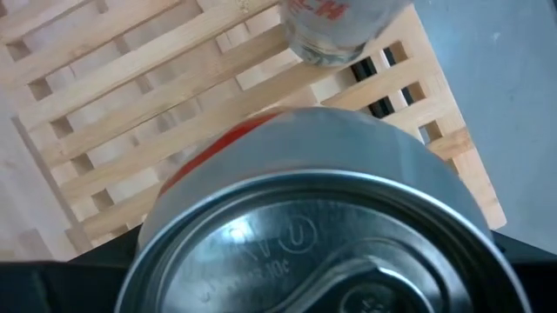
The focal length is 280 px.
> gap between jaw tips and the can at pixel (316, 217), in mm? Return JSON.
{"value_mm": 60}
